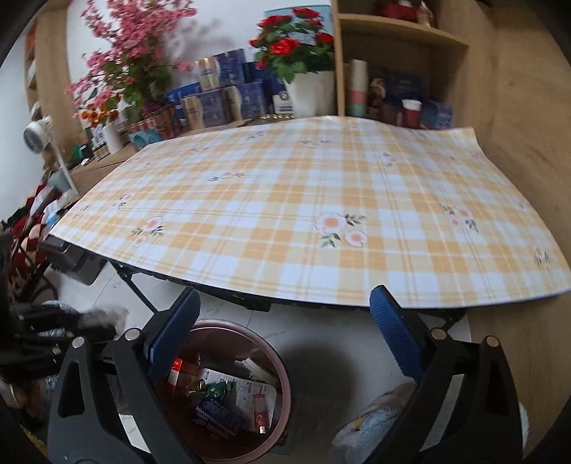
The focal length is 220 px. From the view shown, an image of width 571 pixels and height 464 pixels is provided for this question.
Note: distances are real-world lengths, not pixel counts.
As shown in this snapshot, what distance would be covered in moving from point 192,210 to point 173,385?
0.33 metres

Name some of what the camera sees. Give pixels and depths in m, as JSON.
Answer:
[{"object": "wooden shelf", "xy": [400, 61], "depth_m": 0.624}, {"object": "yellow plaid floral cloth", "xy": [303, 200], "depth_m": 0.305}, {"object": "bin", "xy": [282, 378], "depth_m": 0.260}]

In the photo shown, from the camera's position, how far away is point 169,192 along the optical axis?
1.229ft

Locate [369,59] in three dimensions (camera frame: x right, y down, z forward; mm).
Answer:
(345, -703, 663)

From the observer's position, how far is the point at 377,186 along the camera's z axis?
318 millimetres

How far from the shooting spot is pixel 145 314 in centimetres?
70.6

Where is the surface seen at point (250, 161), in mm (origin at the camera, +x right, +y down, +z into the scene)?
(-71, -135, 426)

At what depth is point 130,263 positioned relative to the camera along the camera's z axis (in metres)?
0.24

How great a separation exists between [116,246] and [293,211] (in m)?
0.28

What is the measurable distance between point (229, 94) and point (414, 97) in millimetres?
787

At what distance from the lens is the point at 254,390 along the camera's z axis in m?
0.32

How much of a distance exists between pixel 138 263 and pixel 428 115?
3.096 ft

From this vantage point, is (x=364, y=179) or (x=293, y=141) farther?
(x=293, y=141)

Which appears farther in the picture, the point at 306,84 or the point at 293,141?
the point at 306,84

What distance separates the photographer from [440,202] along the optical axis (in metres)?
0.27

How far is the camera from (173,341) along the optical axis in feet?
0.25

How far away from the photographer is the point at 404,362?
0.07 m

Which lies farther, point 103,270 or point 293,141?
point 103,270
